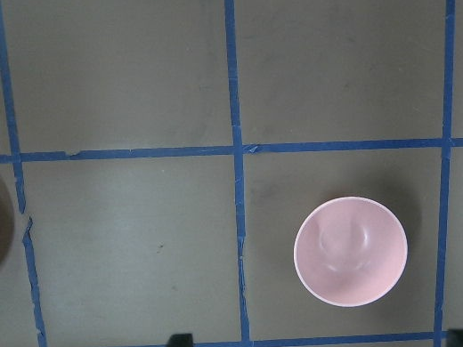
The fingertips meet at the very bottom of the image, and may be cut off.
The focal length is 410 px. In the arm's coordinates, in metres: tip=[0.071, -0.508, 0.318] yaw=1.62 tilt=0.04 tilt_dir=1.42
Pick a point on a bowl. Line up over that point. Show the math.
Bowl: pixel (351, 242)
Where the gripper would land: (287, 212)
Error right in the picture ≈ 0.073 m
Error up in the picture ≈ -0.038 m
Picture right, in the arm's axes = (cos(yaw), sin(yaw)) = (cos(1.62), sin(1.62)) = (-0.049, 0.999)
Picture up, in the arm's axes = (-sin(yaw), cos(yaw)) = (-0.999, -0.049)
Move = error right × picture right + error up × picture up = 0.073 × (-0.049, 0.999) + (-0.038) × (-0.999, -0.049) = (0.034, 0.075) m
Target = tip + move = (0.071, -0.508) + (0.034, 0.075) = (0.105, -0.433) m
Length of the move = √(0.034² + 0.075²) = 0.082 m
Lined up already (within 0.02 m)? 0.082 ≥ 0.02, so no
